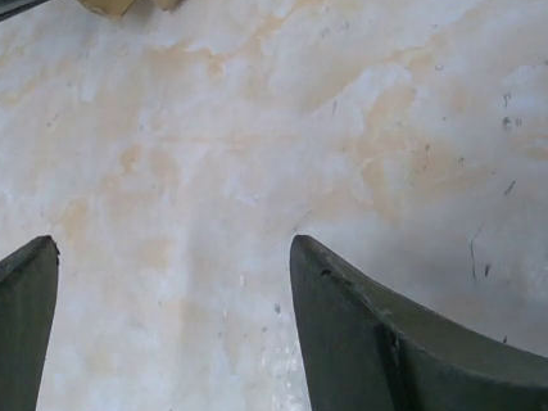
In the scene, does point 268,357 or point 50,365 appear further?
point 50,365

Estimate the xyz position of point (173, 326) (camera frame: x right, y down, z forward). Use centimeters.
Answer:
(-4.1, 4.9, 22.2)

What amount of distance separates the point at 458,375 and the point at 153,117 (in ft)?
0.667

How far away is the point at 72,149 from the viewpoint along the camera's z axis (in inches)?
11.02

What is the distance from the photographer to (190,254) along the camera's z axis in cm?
22.3

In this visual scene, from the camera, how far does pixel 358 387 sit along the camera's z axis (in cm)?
10.0

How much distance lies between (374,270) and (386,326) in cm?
8.7

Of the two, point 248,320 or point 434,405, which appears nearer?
point 434,405

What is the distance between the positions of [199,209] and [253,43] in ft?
0.230

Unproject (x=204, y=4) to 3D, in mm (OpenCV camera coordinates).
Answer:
(-31, -89, 239)

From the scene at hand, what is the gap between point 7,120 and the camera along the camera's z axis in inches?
12.76

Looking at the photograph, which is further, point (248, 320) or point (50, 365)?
point (50, 365)

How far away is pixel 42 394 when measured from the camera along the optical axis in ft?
0.868

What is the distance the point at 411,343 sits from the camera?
0.280 ft

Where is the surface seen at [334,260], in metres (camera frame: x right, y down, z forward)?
(0.013, 0.012, 0.130)

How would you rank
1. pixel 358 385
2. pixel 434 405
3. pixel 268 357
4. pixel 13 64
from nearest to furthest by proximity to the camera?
pixel 434 405
pixel 358 385
pixel 268 357
pixel 13 64

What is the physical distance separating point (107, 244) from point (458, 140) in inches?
6.27

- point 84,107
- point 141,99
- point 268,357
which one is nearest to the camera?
point 268,357

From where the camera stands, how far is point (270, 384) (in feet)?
0.637

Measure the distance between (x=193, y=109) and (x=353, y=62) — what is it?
2.89 inches

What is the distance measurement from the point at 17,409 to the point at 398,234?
117 mm

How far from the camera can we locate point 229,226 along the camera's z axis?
21.4 cm

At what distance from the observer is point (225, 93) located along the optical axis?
224 millimetres
